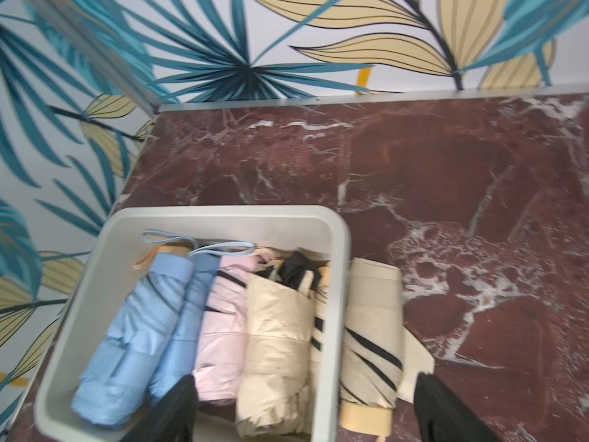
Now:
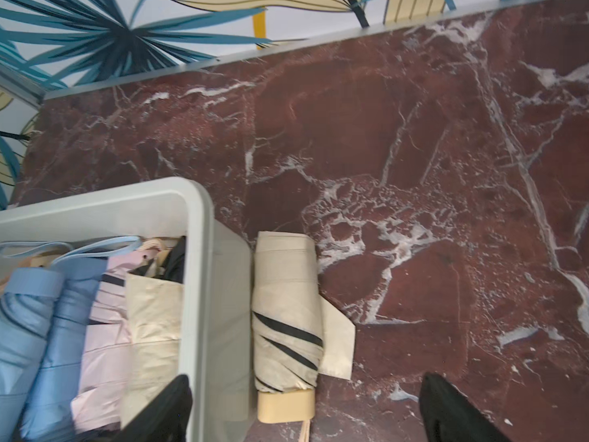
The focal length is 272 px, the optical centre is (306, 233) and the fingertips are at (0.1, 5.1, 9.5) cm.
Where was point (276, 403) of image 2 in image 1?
[360, 414]
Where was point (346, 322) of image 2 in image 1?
[426, 354]
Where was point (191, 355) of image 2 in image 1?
[332, 354]
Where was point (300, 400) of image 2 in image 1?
[380, 417]
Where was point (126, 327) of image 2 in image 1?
[240, 320]
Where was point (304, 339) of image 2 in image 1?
[390, 361]
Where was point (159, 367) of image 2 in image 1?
[277, 359]
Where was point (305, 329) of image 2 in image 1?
[392, 353]
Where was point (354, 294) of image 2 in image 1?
[434, 329]
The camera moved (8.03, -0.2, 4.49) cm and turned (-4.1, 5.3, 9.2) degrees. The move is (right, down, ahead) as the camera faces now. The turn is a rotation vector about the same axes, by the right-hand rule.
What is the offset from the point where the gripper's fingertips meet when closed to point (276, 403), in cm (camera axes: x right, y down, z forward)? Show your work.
Match in image 1: (360, 414)
Lens distortion: small
Without the rotation = (360, 414) rotated by (4.1, -5.3, -9.2) degrees = (358, 376)
Parallax in x = 358 - 276 = 82 px
Pixels from centre = 358 - 306 = 52 px
Depth = (focal length × move right - pixels from centre × move ahead) / parallax = (272 × 8.03 - 52 × 4.49) / 82 = (2184.16 - 233.48) / 82 = 1950.68 / 82 = 23.8 cm
Right of the camera ≈ -2.6 cm
Down from the camera ≈ 13.9 cm
From the fingertips = (right, down, depth) - fingertips = (-2.6, 13.9, 23.8) - (0.1, 5.1, 9.5) = (-2.7, 8.8, 14.3) cm
Would closing now pinch that exact spot? no
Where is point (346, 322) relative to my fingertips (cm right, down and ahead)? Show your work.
Match in image 1: (426, 354)
Lens distortion: small
Without the rotation = (426, 354) rotated by (4.1, -5.3, -9.2) degrees = (409, 310)
Parallax in x = 409 - 346 = 63 px
Pixels from centre = 409 - 306 = 103 px
Depth = (focal length × move right - pixels from centre × move ahead) / parallax = (272 × 8.03 - 103 × 4.49) / 63 = (2184.16 - 462.47) / 63 = 1721.69 / 63 = 27.3 cm
Right of the camera ≈ 4.0 cm
Down from the camera ≈ 8.4 cm
From the fingertips = (right, down, depth) - fingertips = (4.0, 8.4, 27.3) - (0.1, 5.1, 9.5) = (3.9, 3.3, 17.8) cm
Would closing now pinch that exact spot? no
